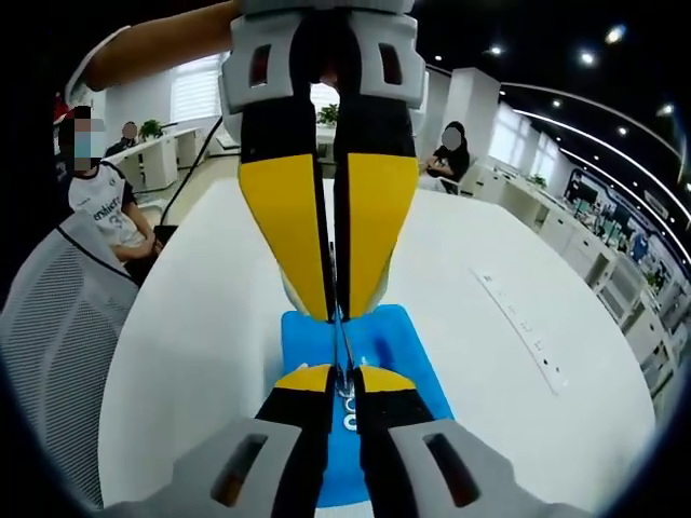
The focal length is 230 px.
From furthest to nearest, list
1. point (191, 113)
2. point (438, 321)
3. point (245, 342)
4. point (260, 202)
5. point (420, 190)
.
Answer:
1. point (191, 113)
2. point (420, 190)
3. point (438, 321)
4. point (245, 342)
5. point (260, 202)

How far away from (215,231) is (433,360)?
1.355ft

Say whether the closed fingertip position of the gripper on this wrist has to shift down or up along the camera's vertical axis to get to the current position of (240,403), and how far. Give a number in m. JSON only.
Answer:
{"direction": "down", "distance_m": 0.066}

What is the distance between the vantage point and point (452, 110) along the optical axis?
321.4 centimetres

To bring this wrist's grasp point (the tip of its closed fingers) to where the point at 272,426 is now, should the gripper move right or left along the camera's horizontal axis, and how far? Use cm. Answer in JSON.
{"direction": "left", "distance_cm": 2.7}

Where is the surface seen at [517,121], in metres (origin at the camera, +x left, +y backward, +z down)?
(-3.782, -3.268, -3.187)

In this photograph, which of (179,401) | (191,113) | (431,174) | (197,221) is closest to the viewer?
(179,401)

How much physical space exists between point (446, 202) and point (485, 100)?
4.210 meters

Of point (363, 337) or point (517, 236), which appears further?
point (517, 236)

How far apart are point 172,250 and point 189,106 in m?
4.719

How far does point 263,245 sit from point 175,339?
212 mm

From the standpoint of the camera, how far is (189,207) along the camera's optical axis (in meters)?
1.981

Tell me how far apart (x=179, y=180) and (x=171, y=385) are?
3.750m

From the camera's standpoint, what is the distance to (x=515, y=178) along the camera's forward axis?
2.526 meters

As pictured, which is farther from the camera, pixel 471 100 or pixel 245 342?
pixel 471 100

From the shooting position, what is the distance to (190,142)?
9.243 feet

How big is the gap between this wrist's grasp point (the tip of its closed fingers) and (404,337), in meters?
0.099

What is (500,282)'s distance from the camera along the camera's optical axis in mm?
382

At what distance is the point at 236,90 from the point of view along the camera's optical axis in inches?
2.05

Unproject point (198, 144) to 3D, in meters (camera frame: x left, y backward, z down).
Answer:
(2.637, -2.962, -2.110)

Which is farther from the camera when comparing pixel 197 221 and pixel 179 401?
pixel 197 221

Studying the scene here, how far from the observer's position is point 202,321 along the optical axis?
0.225 m

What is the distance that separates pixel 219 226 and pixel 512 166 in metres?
5.813

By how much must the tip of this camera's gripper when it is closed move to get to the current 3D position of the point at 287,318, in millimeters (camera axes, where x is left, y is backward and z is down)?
(58, -69, -13)

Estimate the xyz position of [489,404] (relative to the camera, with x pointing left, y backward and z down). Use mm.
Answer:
(-162, -187, 160)

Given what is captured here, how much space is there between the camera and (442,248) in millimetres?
443

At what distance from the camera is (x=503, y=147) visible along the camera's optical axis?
363.0cm
